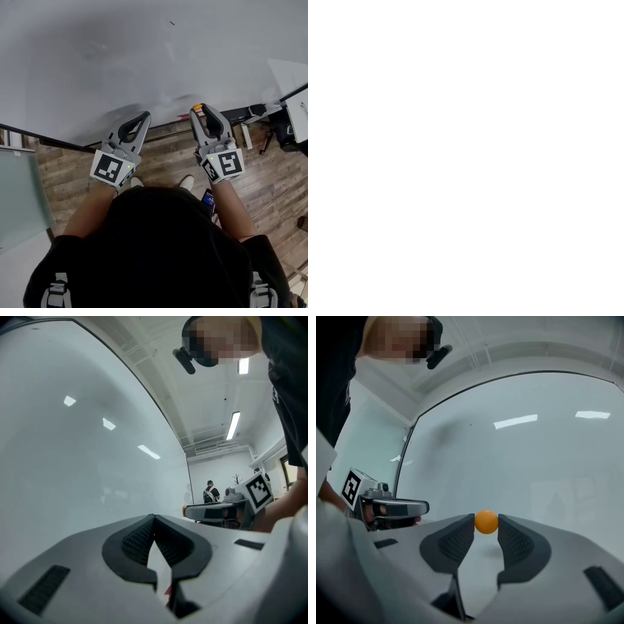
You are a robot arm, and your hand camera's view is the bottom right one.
Prompt: Compute the depth of the small orange magnet located at column 485, row 521 in camera coordinates. (Unit: centimetres)
Response: 9.6cm.

Prompt: Work out how far the whiteboard located at column 562, row 454 is from the camera's viewpoint. (Unit: centimetres)
Response: 11.8cm.

Prompt: distance camera point column 533, row 393
(Unit: centimetres)
Response: 17.9cm.

Prompt: For this image, determine the depth of point column 403, row 444. (Unit: centimetres)
Response: 141.1cm.

Prompt: Under 50cm from the camera, point column 415, row 495? Write 1 for yes and 0 for no.
Response: 1

